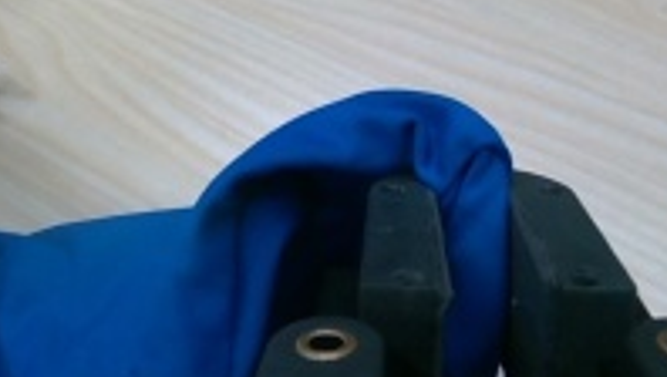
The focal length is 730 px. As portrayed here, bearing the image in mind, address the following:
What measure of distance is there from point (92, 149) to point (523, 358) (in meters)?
0.231

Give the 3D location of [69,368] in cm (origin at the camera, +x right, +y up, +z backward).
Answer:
(-7.6, -5.2, -22.0)

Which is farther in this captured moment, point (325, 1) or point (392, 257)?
point (325, 1)

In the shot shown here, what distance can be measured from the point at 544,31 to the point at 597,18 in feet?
0.082

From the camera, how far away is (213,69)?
303 mm

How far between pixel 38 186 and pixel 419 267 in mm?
227

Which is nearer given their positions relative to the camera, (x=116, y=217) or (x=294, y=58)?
(x=116, y=217)

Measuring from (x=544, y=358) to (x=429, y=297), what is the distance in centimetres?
1.4

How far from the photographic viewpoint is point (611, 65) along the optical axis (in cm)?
28.2

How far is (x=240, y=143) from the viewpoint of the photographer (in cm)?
27.6

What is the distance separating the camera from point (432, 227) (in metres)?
0.089

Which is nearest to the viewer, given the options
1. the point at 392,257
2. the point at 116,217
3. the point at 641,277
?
the point at 392,257

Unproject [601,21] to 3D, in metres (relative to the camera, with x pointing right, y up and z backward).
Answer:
(0.113, 0.070, -0.298)

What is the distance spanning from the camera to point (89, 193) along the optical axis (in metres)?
0.271

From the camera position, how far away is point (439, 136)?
0.117 metres

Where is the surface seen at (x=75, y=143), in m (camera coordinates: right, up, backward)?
(-0.096, 0.017, -0.286)

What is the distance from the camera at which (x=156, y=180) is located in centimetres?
27.0

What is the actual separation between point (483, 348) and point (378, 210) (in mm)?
22

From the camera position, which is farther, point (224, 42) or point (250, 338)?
point (224, 42)

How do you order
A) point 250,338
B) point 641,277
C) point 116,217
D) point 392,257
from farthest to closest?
1. point 116,217
2. point 641,277
3. point 250,338
4. point 392,257

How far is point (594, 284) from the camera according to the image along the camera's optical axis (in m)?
0.075

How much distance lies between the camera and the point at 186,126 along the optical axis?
0.285 metres

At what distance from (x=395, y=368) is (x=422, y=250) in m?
0.014
